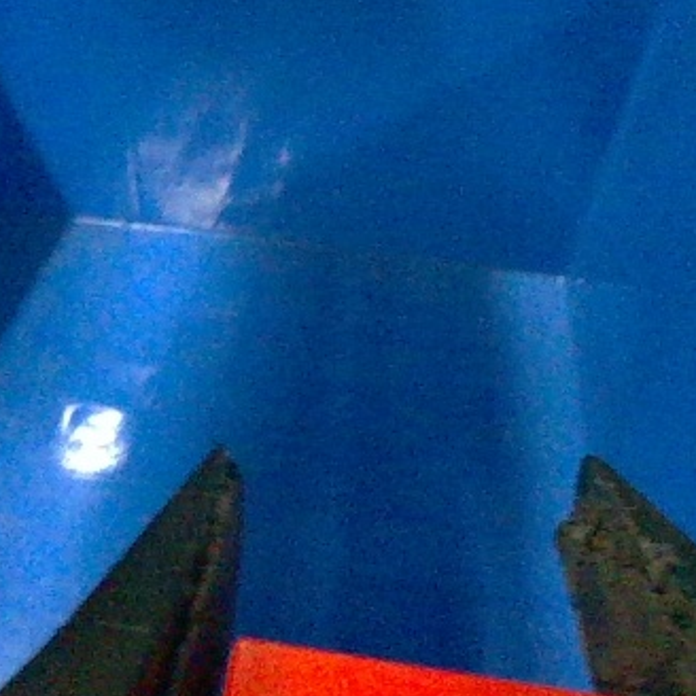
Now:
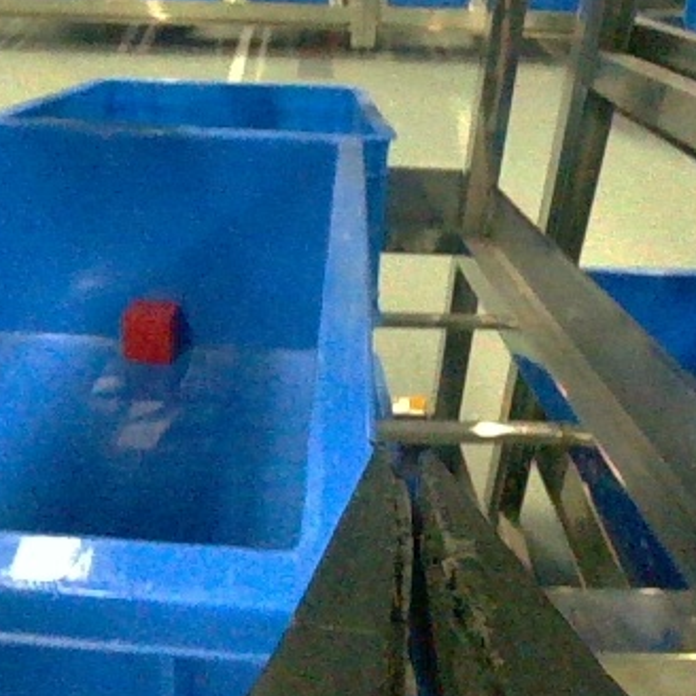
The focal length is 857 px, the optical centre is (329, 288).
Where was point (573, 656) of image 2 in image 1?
on the gripper
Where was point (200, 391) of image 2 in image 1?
[404, 357]
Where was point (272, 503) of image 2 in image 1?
[557, 633]
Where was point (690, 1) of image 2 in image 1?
out of view
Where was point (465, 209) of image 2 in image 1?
out of view
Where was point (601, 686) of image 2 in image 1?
on the gripper
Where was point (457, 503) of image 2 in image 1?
on the gripper
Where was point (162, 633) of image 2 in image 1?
out of view
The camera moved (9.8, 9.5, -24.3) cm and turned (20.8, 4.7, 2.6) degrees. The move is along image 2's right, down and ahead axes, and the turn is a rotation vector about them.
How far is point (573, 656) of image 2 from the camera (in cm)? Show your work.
Same point in image 1: it moves with the camera, so can't triangulate
Depth: about 6.9 cm
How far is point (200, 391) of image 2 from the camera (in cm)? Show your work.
Same point in image 1: (404, 357)
Lens distortion: small
Corrected for the turn = (404, 357) rotated by (-20.8, -4.7, -2.6) degrees = (348, 692)
Shift in y = 692 - 391 = 301 px
Pixels from centre = 692 - 288 = 404 px
Depth = (focal length * move down - pixels from centre * move ahead) / shift = (857 * 9.5 - 404 * (-24.3)) / 301 = (8141.5 - (-9817.2)) / 301 = 17958.7 / 301 = 59.7 cm
